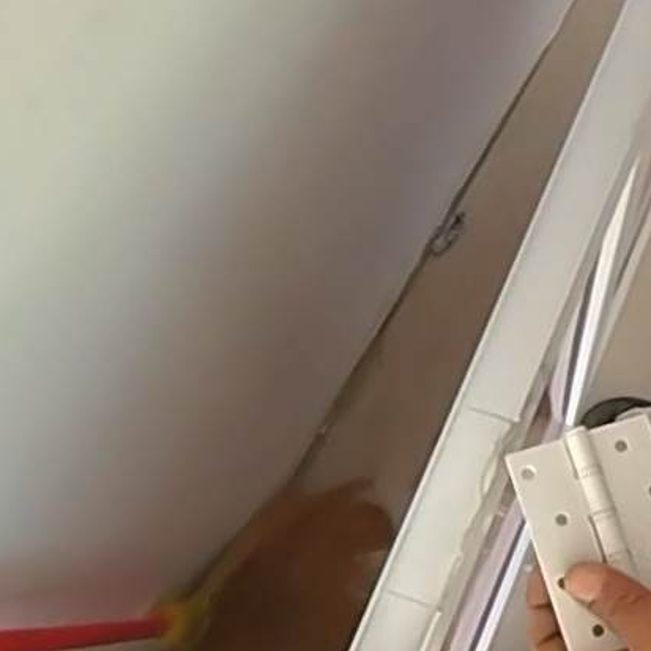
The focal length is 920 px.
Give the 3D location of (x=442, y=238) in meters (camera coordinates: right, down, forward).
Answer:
(0.179, -0.130, 1.406)

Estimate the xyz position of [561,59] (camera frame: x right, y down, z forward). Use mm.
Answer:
(362, -403, 1414)

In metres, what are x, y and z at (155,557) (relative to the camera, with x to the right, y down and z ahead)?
(-0.179, 0.246, 0.973)

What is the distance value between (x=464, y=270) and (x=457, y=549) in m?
0.96

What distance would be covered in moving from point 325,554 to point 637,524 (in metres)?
0.85

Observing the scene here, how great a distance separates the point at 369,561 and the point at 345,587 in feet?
0.16

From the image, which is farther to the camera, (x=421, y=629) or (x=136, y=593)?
(x=136, y=593)

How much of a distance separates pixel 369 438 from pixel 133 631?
0.49 metres

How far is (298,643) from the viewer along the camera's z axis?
121.2cm

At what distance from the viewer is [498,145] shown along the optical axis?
4.664 ft

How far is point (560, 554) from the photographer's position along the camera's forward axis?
414 mm

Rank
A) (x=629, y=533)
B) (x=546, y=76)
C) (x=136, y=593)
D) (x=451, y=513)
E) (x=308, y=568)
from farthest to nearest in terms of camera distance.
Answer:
(x=546, y=76) → (x=308, y=568) → (x=136, y=593) → (x=451, y=513) → (x=629, y=533)

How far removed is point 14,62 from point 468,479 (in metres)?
0.32

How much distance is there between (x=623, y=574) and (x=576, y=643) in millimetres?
41

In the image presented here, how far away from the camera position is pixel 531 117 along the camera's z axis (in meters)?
1.42

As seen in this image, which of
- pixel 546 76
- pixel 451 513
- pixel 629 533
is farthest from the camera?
pixel 546 76

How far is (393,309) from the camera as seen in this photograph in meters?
1.37

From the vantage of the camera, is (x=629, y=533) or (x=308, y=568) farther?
(x=308, y=568)

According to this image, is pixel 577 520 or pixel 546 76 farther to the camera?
pixel 546 76

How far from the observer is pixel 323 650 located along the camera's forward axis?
1.22 m

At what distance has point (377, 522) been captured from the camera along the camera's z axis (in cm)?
126.0

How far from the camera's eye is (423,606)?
0.44m

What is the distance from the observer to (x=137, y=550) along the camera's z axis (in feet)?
3.02
